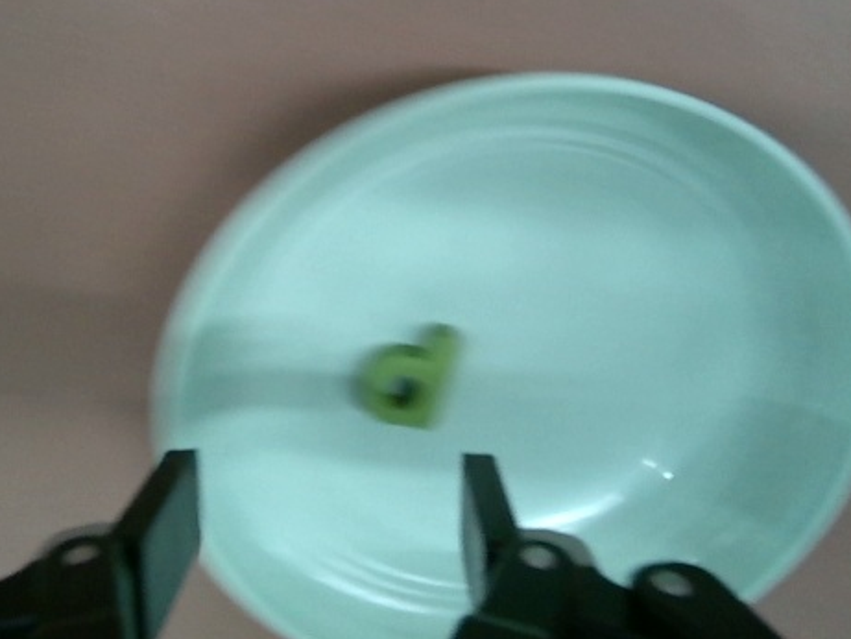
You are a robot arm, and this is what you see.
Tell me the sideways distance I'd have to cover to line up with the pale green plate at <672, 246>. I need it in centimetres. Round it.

right: 9 cm

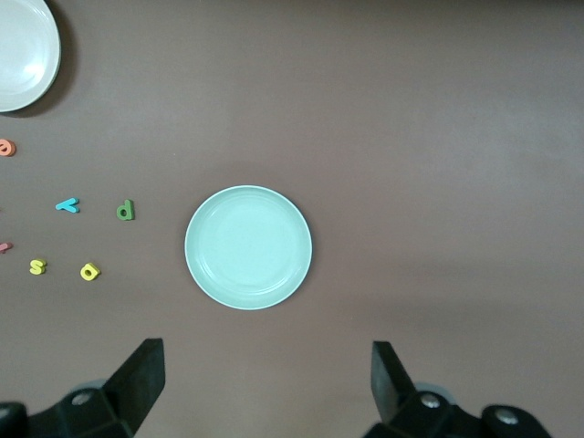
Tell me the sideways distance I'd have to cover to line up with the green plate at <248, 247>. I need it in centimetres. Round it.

left: 6 cm

